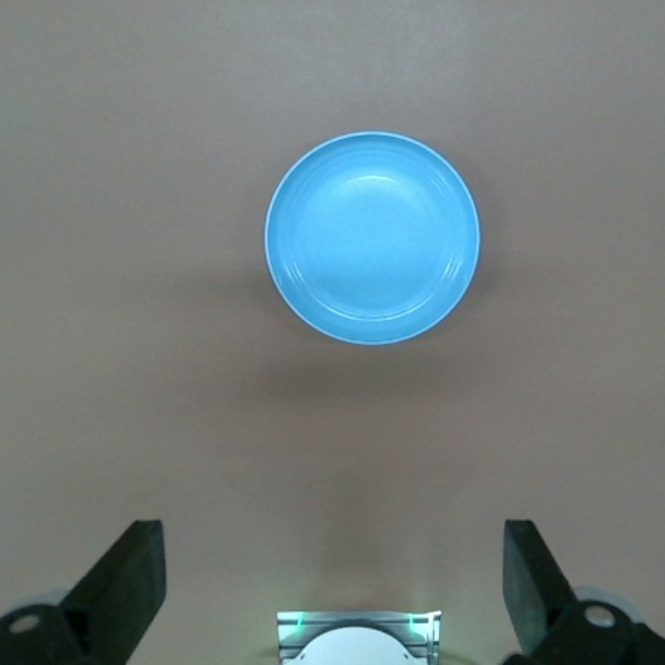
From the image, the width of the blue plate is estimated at 196 millimeters.
